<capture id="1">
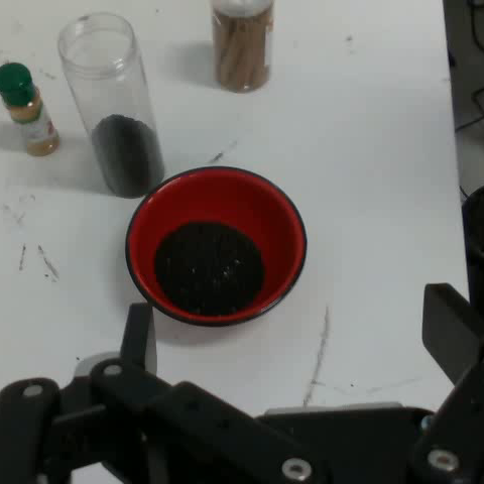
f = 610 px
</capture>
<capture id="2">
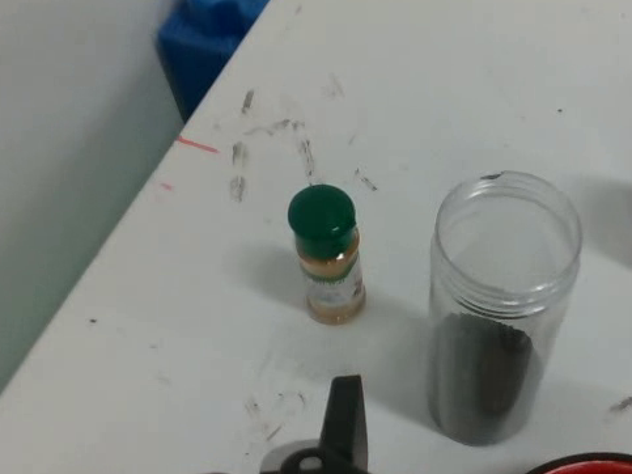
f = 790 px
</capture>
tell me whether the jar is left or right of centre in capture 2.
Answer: Right
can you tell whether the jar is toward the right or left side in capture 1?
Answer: Left
